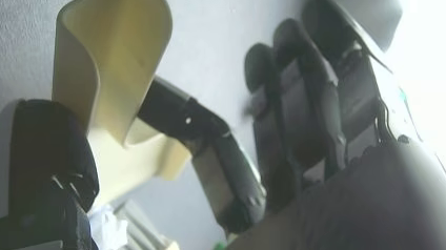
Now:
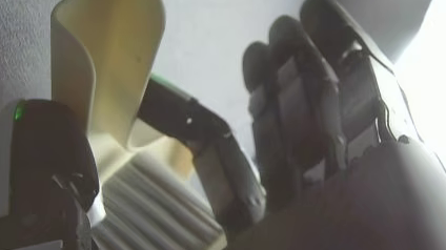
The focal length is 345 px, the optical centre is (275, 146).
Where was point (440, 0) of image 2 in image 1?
[408, 19]
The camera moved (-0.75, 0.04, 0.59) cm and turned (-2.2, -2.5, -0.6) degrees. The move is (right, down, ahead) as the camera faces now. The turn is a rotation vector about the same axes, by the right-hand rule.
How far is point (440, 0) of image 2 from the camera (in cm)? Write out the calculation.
Same point in image 1: (408, 19)
Lens distortion: small
With the camera's turn undone = (408, 19) rotated by (2.2, 2.5, 0.6) degrees = (429, 3)
Disparity in x = 429 − 440 = -11 px
Pixels from centre = 429 − 275 = 154 px
Depth = (focal length × move right − pixels from centre × move ahead) ÷ disparity = (345 × (-0.75) − 154 × 0.59) ÷ (-11) = (-258.75 − 90.86) ÷ (-11) = -349.61 ÷ (-11) = 31.8 cm
